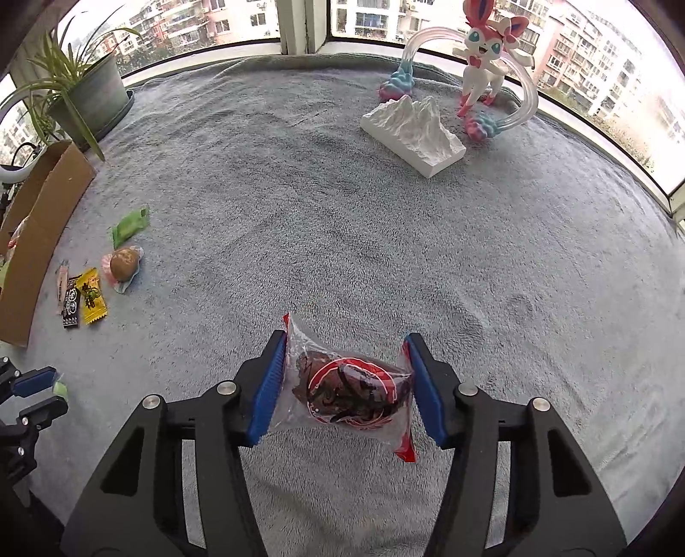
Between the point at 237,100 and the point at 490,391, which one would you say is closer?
the point at 490,391

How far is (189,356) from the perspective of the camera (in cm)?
13.9

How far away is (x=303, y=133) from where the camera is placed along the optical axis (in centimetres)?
21.2

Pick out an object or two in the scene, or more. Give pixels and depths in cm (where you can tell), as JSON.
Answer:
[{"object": "potted plant", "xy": [84, 94]}, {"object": "pink-and-white figurine", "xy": [485, 56]}, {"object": "white mountain block", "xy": [412, 133], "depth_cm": 18.7}]

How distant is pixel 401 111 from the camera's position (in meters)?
0.183

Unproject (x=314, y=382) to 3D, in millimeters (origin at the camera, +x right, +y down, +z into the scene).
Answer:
(-11, 43, 94)

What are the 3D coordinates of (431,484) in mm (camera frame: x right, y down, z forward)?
(51, 126, 110)

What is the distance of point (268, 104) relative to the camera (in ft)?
0.761

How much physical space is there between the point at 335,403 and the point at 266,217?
0.436 feet

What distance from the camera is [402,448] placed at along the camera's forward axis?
0.303 ft

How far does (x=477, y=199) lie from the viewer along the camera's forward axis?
0.188 m

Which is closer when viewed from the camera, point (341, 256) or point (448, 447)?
point (448, 447)

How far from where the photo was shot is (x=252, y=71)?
0.267m

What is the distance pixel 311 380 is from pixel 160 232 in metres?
0.172

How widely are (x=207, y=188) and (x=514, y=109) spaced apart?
369 mm

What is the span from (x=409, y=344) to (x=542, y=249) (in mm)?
161

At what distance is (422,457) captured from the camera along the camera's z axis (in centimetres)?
11.9

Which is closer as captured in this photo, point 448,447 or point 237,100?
point 448,447
